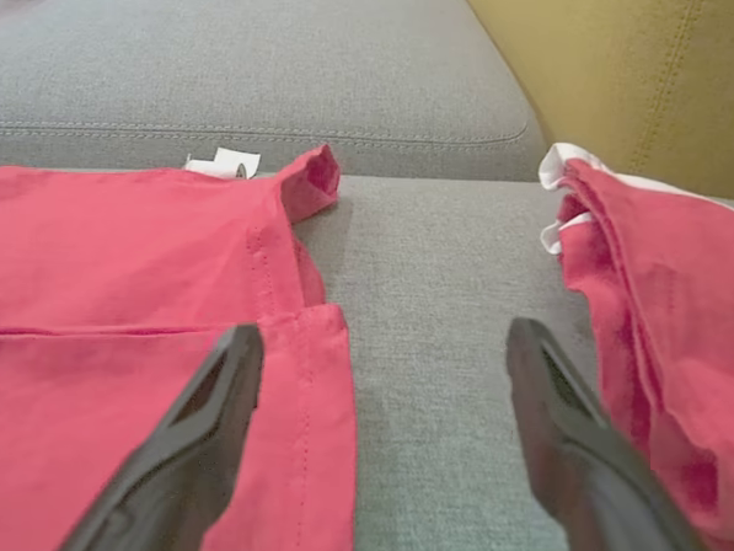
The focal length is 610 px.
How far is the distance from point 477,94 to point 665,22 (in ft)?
0.51

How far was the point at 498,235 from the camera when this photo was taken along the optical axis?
0.901 feet

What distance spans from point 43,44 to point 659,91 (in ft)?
1.64

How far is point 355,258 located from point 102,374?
0.11 m

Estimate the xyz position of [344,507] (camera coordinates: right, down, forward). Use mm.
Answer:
(-5, 53, 136)

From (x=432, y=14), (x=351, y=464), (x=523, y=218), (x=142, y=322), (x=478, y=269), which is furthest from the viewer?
(x=432, y=14)

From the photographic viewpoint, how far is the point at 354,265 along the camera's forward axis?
0.793ft

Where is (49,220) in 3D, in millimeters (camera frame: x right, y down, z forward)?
(-129, -22, 248)

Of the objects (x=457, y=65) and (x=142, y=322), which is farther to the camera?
(x=457, y=65)

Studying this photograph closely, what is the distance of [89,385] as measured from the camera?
0.551 ft

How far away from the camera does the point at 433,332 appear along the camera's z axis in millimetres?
210

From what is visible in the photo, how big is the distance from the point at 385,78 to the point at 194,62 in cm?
15.8

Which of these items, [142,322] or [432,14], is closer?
[142,322]

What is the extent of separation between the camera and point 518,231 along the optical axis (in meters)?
0.28

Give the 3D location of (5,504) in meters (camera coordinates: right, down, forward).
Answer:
(-0.082, 0.052, 0.136)

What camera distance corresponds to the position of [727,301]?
16.7 centimetres

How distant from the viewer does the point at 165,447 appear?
0.08m

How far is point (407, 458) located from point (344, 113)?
0.35m

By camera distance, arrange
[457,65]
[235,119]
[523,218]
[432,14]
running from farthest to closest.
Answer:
[432,14]
[457,65]
[235,119]
[523,218]

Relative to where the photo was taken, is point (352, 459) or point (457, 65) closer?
point (352, 459)

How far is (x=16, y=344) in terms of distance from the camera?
0.17m

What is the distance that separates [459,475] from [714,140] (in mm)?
374

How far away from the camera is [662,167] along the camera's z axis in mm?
446
